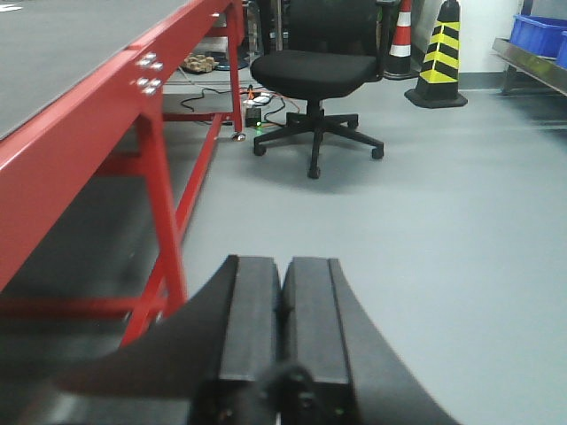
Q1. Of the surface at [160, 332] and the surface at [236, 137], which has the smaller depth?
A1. the surface at [160, 332]

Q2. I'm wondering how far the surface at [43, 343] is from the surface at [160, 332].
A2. 1.29 meters

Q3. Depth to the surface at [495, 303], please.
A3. 1.28 meters

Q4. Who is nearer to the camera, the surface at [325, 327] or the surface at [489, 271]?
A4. the surface at [325, 327]

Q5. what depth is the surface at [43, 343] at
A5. 1.17 meters

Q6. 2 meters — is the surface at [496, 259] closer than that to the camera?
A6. yep

